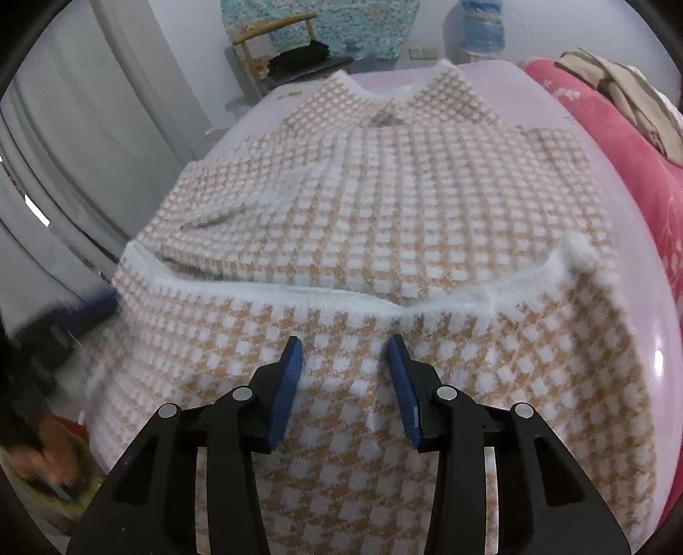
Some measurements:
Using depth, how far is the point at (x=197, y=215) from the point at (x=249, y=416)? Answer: approx. 19.5 cm
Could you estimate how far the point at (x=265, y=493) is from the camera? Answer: approx. 8.3 cm
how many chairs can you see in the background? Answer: just one
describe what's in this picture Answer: A gripper with blue fingertips is at a beige and white checked garment spread on a pale pink surface, with a chair, grey curtain and red patterned fabric around it.
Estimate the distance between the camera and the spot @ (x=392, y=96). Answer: approx. 24.8 cm
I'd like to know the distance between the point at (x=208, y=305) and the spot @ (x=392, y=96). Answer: approx. 28.8 cm
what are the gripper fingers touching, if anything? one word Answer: fabric
